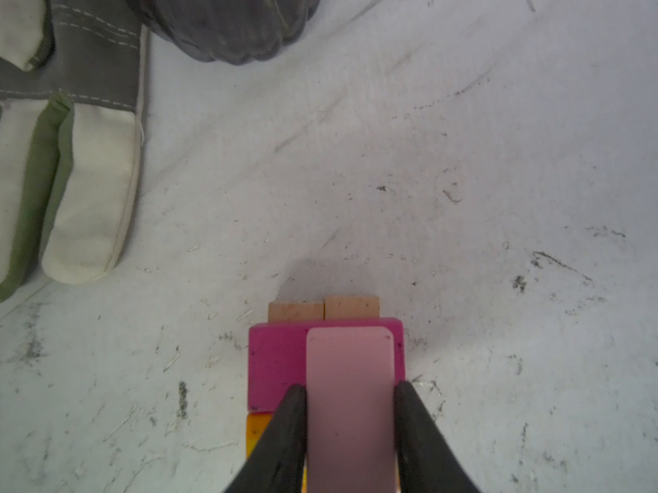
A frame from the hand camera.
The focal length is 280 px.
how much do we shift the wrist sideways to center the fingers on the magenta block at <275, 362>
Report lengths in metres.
left 0.026
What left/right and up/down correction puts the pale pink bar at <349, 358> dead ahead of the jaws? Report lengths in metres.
right 0.002 and up 0.010
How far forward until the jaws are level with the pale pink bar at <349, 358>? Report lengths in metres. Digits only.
0.006
